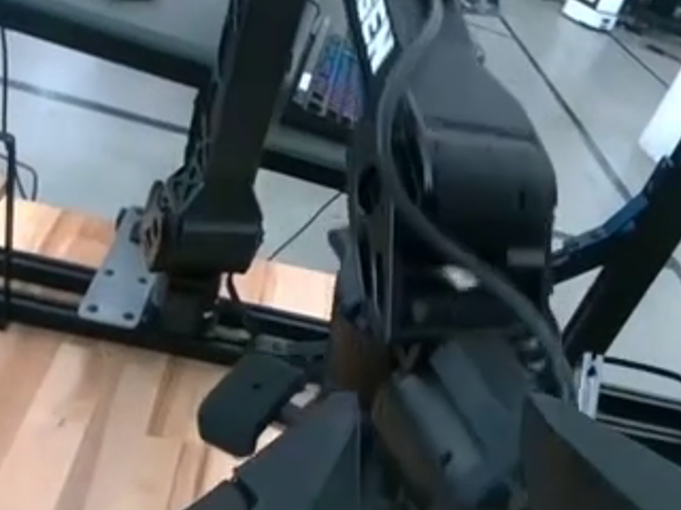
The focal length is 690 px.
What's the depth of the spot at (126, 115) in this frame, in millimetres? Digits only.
2631

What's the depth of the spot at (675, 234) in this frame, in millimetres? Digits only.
522

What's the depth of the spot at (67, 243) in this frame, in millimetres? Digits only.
696

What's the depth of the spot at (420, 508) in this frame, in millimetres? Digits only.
247

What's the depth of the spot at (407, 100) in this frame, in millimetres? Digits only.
273

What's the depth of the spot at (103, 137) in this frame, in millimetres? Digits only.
2464

